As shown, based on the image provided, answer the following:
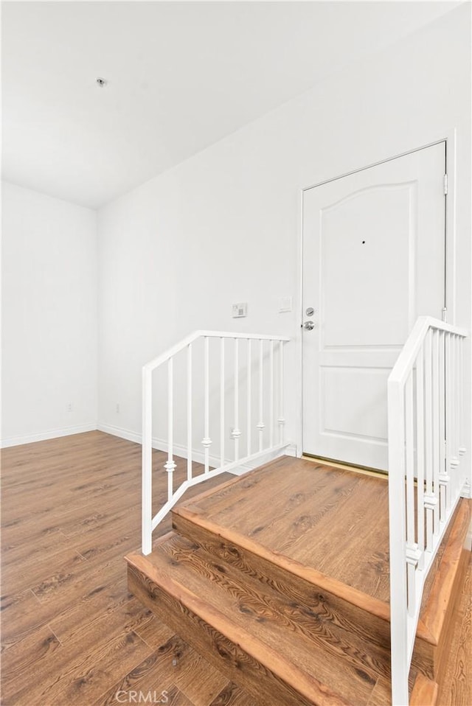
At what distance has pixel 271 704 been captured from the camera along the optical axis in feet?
3.22

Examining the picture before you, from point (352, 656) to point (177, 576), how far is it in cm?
67

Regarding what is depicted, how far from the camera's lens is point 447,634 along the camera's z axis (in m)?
1.05

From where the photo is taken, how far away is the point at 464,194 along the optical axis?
5.73ft

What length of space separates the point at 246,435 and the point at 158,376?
49.2 inches

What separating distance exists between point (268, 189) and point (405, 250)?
1.13 metres

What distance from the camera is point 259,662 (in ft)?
3.29

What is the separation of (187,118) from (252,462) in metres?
2.67

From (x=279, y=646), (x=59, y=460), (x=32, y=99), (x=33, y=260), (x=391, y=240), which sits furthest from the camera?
(x=33, y=260)

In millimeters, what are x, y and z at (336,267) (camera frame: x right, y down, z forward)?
(648, -548, 2207)

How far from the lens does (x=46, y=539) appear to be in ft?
6.06

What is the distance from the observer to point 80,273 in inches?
167

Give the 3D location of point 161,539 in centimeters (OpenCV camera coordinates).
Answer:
(-35, 88, 161)

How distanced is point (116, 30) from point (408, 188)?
6.01 ft

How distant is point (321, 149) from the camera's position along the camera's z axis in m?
2.27

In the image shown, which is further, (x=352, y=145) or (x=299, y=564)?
(x=352, y=145)

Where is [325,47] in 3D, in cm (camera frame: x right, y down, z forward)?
(52, -177, 199)

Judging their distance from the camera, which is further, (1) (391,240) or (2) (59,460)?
(2) (59,460)

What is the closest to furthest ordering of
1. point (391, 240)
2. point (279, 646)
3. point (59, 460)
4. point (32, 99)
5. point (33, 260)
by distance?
1. point (279, 646)
2. point (391, 240)
3. point (32, 99)
4. point (59, 460)
5. point (33, 260)

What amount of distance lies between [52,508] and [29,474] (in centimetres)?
80

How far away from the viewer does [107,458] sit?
10.5ft

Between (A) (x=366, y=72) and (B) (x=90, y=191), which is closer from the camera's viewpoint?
(A) (x=366, y=72)

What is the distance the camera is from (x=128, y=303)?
3875 millimetres
